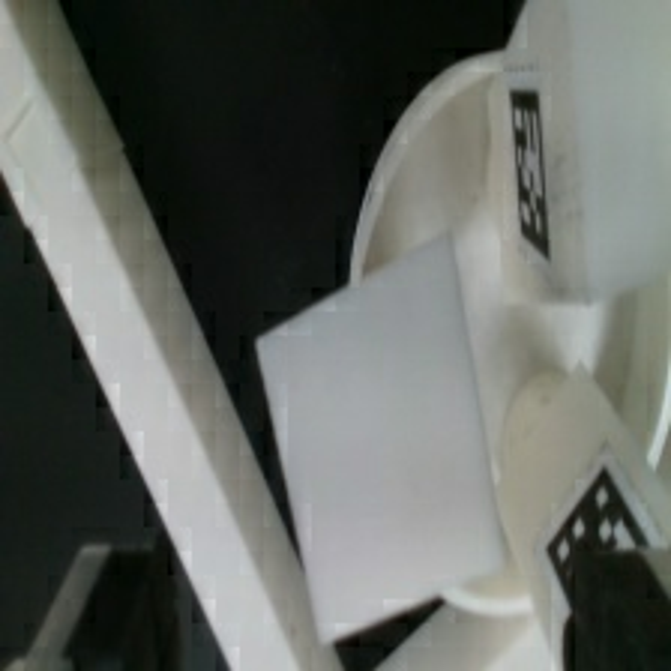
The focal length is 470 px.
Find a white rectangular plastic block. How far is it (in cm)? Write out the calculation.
Position in the image: (372, 387)
Opposite edges: (281, 461), (480, 418)
Apparent size = √((480 - 281)² + (461 - 418)²) = 204 px
Real size ≈ 3.5 cm
Distance = focal length × real size / apparent size = 470 × 3.5 / 204 = 8.1 cm
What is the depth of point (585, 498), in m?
0.128
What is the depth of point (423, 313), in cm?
7.9
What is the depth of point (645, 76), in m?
0.075
